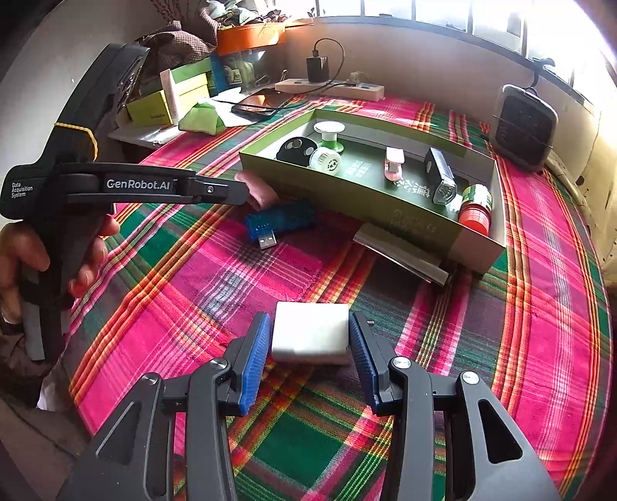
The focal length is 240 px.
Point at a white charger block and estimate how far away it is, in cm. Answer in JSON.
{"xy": [311, 337], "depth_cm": 11.6}
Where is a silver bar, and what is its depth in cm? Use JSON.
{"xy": [401, 254], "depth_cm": 15.7}
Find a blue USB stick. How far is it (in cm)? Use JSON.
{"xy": [280, 224], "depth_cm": 17.8}
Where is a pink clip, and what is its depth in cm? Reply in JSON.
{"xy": [258, 189], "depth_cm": 19.2}
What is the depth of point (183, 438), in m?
0.098
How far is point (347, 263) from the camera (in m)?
0.168
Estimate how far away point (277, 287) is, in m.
0.160
